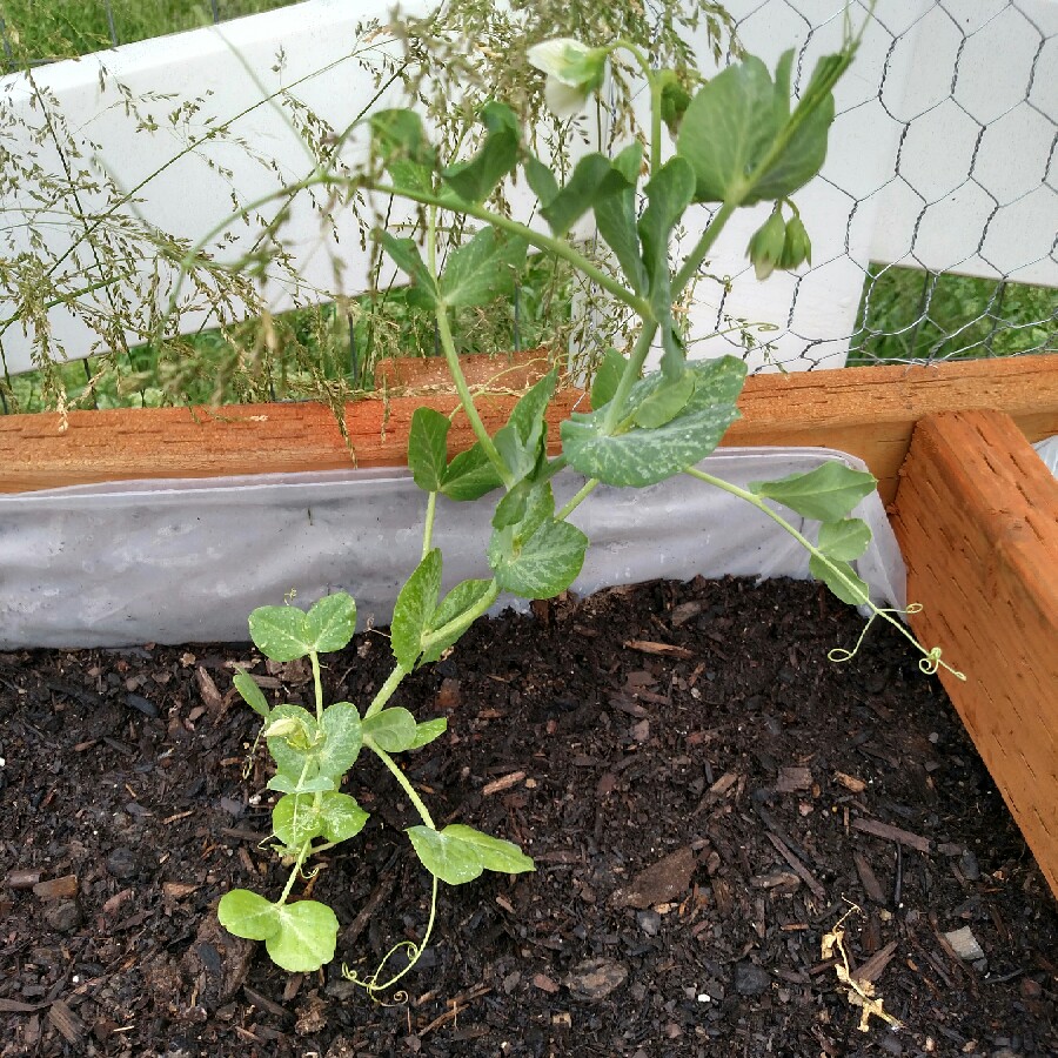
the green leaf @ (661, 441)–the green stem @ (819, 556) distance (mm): 104
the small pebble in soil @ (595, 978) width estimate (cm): 1.4
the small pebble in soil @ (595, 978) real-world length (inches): 0.9
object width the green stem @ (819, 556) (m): 0.003
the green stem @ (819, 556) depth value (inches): 23.6
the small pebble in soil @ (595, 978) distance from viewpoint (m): 0.594
